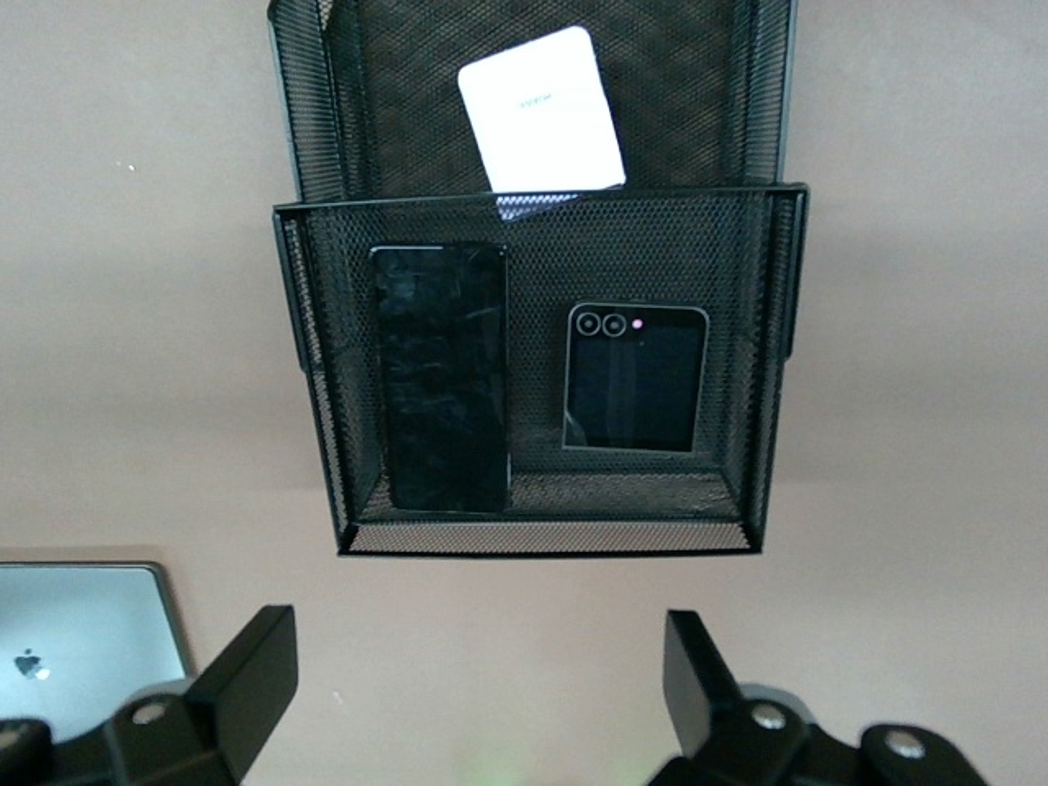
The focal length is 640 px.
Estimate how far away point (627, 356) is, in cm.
33.4
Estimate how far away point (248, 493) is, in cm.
53.6
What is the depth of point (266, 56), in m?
0.415
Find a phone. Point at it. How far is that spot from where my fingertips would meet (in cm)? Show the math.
Where the fingertips would meet: at (486, 626), depth ≈ 16.4 cm
Phone: at (442, 293), depth ≈ 32.9 cm
Ahead = object depth − fingertip depth = 32.9 − 16.4 = 16.5 cm
Right of the fingertips ≈ -3.3 cm
Down from the fingertips ≈ -11.2 cm
Total distance = √(ahead² + right² + down²) = √(16.5² + (-3.3)² + (-11.2)²) = 20.2 cm
